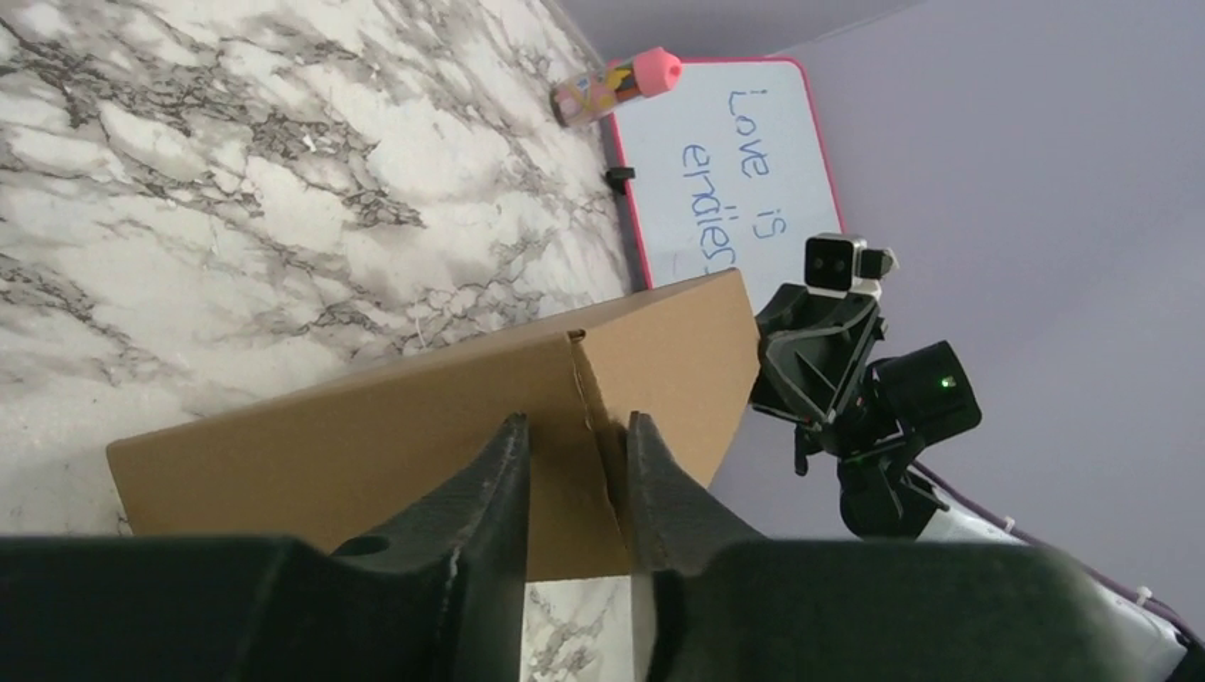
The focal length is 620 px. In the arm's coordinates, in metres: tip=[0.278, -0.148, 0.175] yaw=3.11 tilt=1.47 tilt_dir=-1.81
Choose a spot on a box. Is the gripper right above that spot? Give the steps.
Box: pixel (307, 465)
Where the gripper would land: (578, 426)
Error right in the image ≈ -0.007 m
Error up in the image ≈ -0.001 m
Image right, in the arm's axes = (cos(yaw), sin(yaw)) = (cos(3.11), sin(3.11)) = (-1.000, 0.032)
Image up, in the arm's axes = (-sin(yaw), cos(yaw)) = (-0.032, -1.000)
Move = error right × image right + error up × image up = -0.007 × (-1.000, 0.032) + (-0.001) × (-0.032, -1.000) = (0.007, 0.001) m
Target = tip + move = (0.278, -0.148) + (0.007, 0.001) = (0.285, -0.147) m
Length of the move = √(0.007² + 0.001²) = 0.007 m
Lined up (within 0.02 m)? 0.007 < 0.02, so yes
